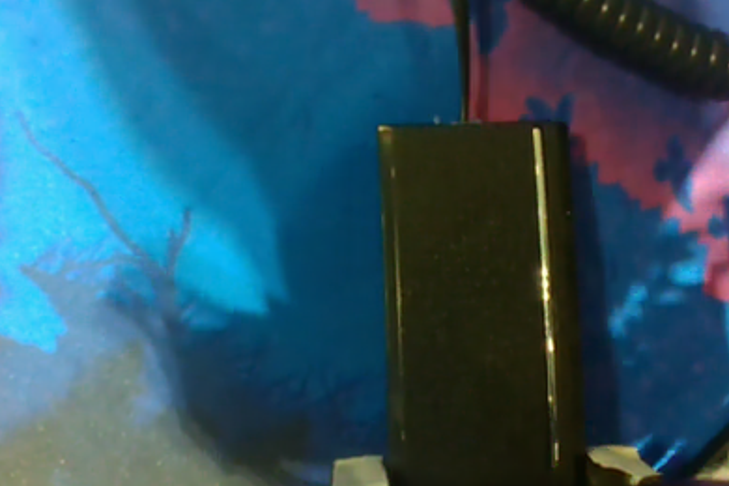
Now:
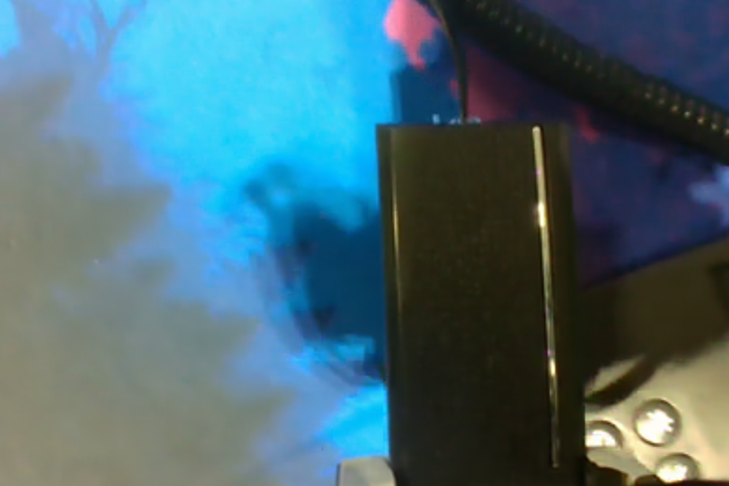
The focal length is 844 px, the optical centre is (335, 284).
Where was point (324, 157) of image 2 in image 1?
hidden
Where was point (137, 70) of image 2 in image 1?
[219, 279]
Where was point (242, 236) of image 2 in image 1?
hidden
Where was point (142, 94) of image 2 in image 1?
[235, 304]
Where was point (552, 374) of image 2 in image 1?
moved
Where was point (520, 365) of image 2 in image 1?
moved
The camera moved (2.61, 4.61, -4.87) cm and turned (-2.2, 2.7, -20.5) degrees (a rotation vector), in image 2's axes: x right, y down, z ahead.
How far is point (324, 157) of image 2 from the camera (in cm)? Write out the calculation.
Match in image 1: hidden, so can't triangulate
Estimated depth ≈ 27.5 cm
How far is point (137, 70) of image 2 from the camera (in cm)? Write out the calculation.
Match in image 1: (219, 279)
Lens distortion: small
Without the rotation = (219, 279) rotated by (2.2, -2.7, 20.5) degrees = (194, 199)
Parallax in y = 199 - 70 = 129 px
Pixels from centre = 199 - 284 = -85 px
Depth = (focal length * move down - pixels from centre * move ahead) / parallax = (844 * 4.61 - (-85) * (-4.87)) / 129 = (3890.84 - 413.95) / 129 = 3476.89 / 129 = 27.0 cm
